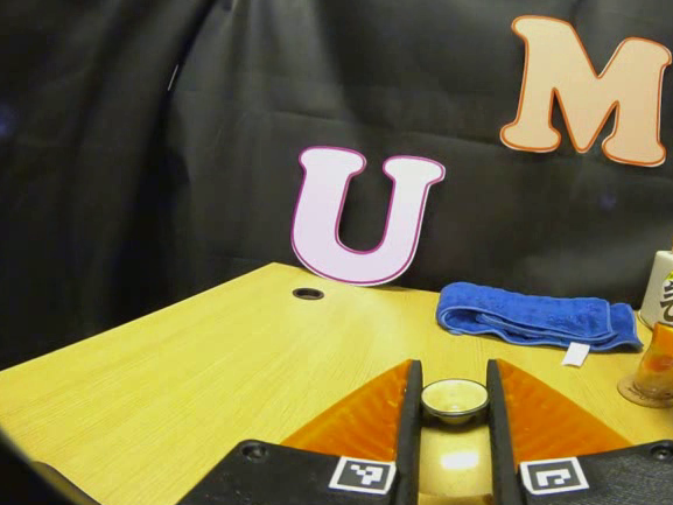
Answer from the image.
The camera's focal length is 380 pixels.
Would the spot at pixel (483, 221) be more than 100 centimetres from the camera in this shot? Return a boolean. False
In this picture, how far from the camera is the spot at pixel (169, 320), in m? 0.45 metres.
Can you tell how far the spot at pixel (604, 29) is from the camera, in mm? 459 millimetres.
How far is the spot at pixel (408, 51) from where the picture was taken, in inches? 25 inches.
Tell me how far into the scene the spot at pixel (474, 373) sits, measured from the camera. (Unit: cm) 39 centimetres.
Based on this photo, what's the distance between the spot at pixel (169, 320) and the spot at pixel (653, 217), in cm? 81 centimetres.
